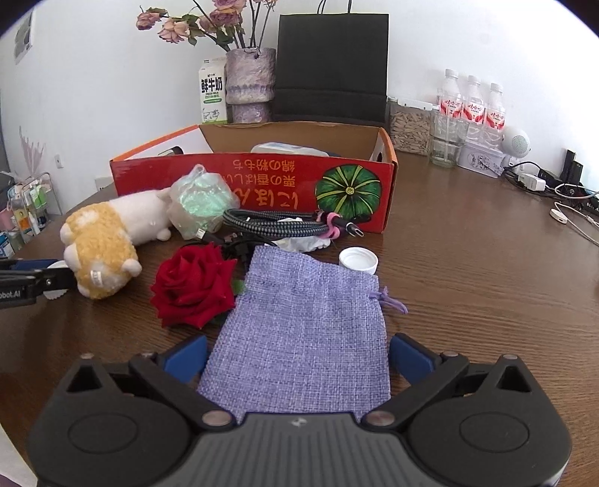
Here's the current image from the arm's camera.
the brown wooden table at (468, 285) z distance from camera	19.9 cm.
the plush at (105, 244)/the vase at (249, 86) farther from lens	The vase.
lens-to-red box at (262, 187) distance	25.0 cm.
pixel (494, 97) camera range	44.8 cm.
